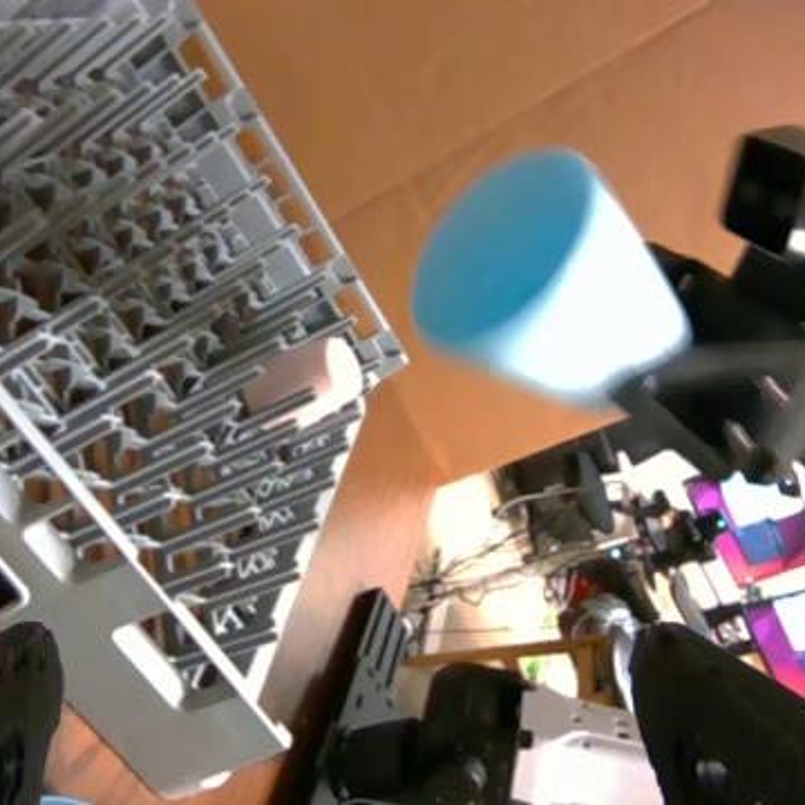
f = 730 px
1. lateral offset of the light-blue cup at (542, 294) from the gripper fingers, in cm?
Laterally, the light-blue cup at (542, 294) lies away from the gripper tips by 6.1 cm right.
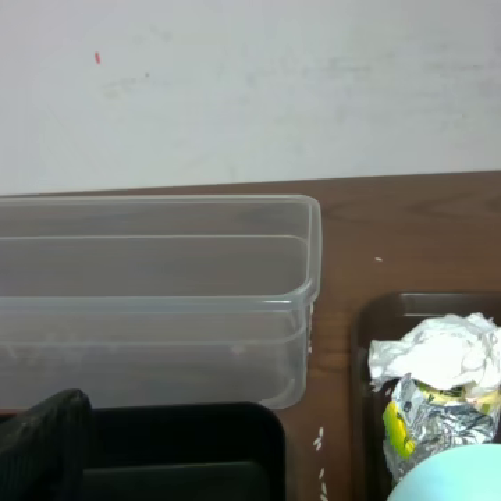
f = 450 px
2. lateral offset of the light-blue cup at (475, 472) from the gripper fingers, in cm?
Laterally, the light-blue cup at (475, 472) lies away from the gripper tips by 7.7 cm right.
